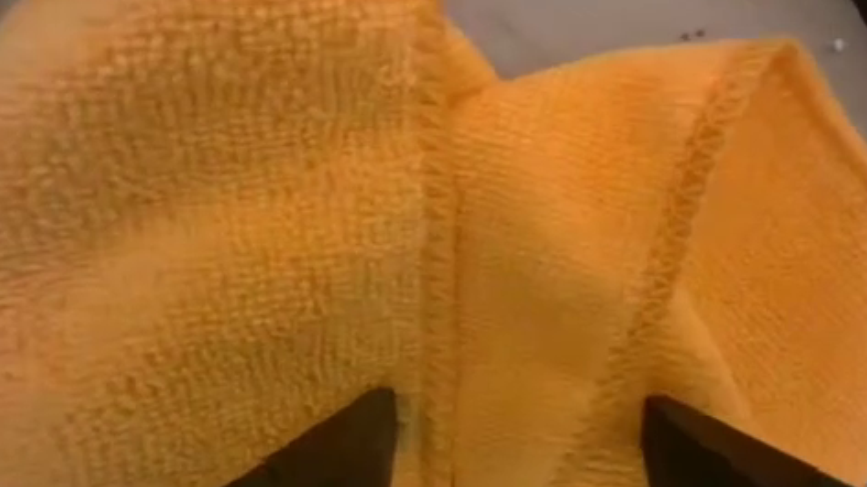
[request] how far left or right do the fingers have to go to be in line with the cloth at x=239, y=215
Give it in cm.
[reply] left: 4.6 cm
